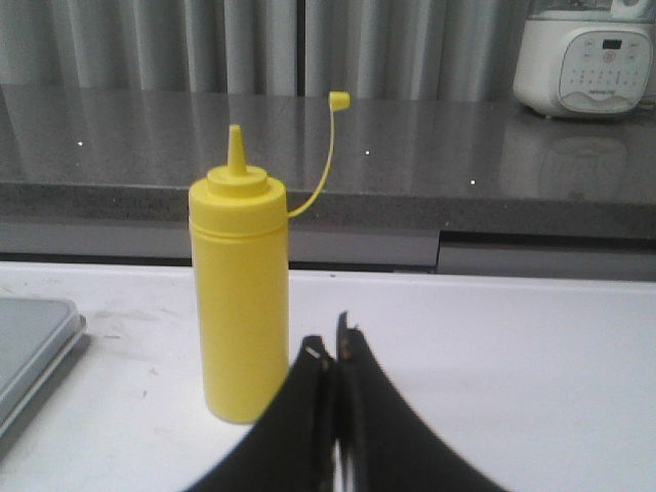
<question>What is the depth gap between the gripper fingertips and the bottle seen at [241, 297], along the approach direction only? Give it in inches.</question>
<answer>Depth-wise, along the approach, the bottle seen at [241, 297] lies in front of the fingers by 7.2 inches.</answer>
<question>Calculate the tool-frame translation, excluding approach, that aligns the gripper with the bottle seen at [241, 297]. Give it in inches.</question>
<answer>In the gripper's own frame, pointing the fingers straight at the bottle seen at [241, 297] calls for a shift of 2.2 inches to the left and 3.0 inches down.</answer>
